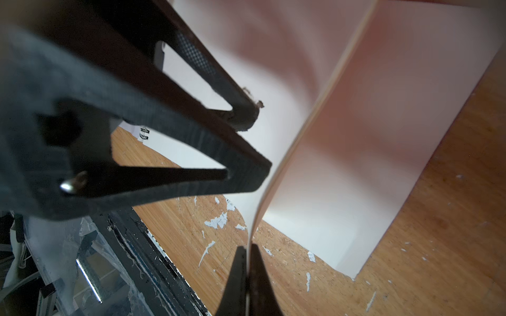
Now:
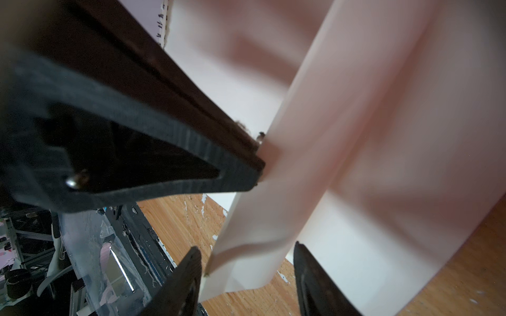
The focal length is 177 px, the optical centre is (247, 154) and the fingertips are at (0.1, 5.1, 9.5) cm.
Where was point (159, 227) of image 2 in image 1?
[148, 218]
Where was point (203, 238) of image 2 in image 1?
[194, 225]
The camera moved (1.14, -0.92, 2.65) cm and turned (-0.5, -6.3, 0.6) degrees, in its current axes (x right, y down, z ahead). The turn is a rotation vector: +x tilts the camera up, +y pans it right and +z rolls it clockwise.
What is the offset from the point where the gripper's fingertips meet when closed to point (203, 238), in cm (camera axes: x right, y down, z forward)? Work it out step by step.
In image 1: (194, 225)
Lens distortion: small
With the camera's turn undone = (194, 225) rotated by (0.5, 6.3, -0.6) degrees = (215, 222)
Shift in y = 222 - 238 = -16 px
Pixels from centre = 222 - 154 = 68 px
Depth = (focal length · move down - pixels from centre · move ahead) / shift = (177 · (-0.92) - 68 · 2.65) / (-16) = (-162.84 - 180.2) / (-16) = -343.04 / (-16) = 21.4 cm
Right of the camera ≈ -5.4 cm
Down from the camera ≈ 9.5 cm
From the fingertips = (right, down, depth) - fingertips = (-5.4, 9.5, 21.4) - (0.1, 5.1, 9.5) = (-5.5, 4.4, 11.9) cm
Between the fingers? no
